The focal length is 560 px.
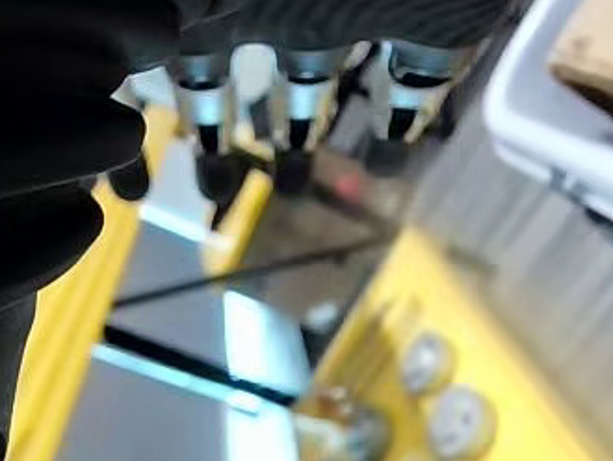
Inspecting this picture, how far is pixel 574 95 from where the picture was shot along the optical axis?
31.8 cm

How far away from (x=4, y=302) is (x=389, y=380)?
30.52 inches

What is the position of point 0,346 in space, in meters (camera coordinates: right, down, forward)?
(-0.038, 0.014, 0.064)

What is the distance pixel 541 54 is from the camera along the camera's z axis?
340mm

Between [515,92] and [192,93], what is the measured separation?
0.244 metres

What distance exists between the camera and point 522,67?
1.115ft

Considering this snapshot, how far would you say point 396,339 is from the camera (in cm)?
82.1

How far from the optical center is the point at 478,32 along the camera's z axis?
10.7cm

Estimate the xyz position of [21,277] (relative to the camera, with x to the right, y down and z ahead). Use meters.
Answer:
(-0.030, 0.005, 0.056)

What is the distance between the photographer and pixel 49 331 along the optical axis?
1.268ft

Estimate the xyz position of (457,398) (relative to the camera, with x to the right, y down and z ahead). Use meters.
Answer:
(0.173, 0.195, 0.666)

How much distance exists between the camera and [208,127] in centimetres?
15.9

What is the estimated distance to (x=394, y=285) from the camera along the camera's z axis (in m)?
0.895

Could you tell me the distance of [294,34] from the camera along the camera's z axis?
10.4 centimetres
